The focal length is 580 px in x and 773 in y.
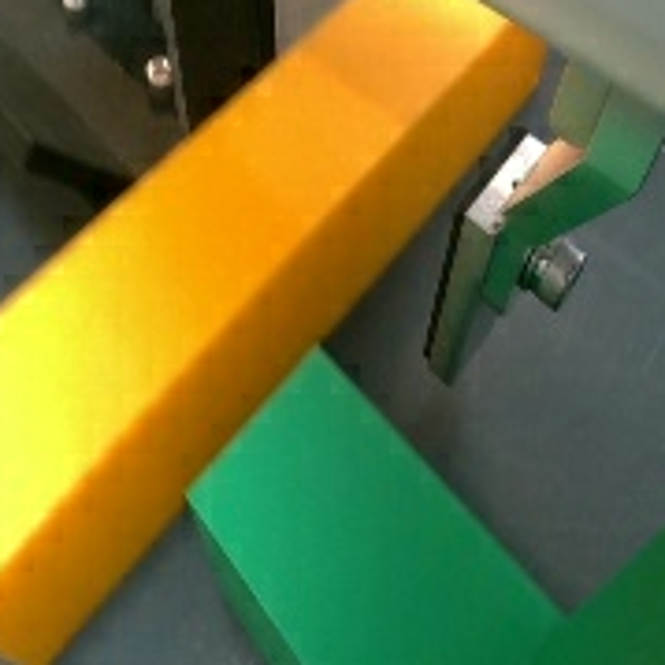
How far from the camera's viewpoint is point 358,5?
0.522 feet

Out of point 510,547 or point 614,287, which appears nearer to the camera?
point 510,547

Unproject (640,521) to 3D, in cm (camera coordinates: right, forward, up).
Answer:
(7.1, 13.8, -3.3)

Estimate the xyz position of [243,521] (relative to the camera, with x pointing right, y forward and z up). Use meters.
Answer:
(-0.014, 0.089, -0.022)

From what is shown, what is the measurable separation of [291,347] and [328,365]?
42 mm

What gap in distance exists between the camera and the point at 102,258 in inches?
4.79

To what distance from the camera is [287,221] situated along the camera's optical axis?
127 mm

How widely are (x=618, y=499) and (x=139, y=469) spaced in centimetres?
10.9

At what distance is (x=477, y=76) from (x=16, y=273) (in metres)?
0.14

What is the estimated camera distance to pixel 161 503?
12.6 cm

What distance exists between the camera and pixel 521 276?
0.11 m

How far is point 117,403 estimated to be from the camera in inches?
4.21

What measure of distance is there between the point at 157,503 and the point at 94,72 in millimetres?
126

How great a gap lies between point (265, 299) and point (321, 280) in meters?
0.02

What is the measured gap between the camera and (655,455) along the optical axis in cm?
14.5

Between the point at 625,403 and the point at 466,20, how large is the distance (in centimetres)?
8.5

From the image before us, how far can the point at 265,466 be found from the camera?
0.09 m

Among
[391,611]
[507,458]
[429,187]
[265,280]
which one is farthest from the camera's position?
[429,187]

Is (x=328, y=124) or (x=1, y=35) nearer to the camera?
(x=328, y=124)

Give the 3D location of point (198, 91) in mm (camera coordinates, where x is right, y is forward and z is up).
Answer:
(-34, 147, 47)

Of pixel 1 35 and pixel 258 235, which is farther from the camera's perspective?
pixel 1 35

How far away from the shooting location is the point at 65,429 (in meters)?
0.10

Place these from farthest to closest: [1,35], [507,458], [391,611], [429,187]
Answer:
[1,35]
[429,187]
[507,458]
[391,611]
